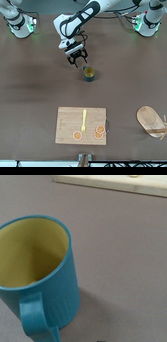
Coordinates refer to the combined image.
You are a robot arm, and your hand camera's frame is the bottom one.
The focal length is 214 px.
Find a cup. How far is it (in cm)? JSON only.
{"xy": [28, 277], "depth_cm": 24.8}
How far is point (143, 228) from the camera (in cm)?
29.8
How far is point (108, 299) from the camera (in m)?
0.24
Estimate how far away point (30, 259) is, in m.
0.23
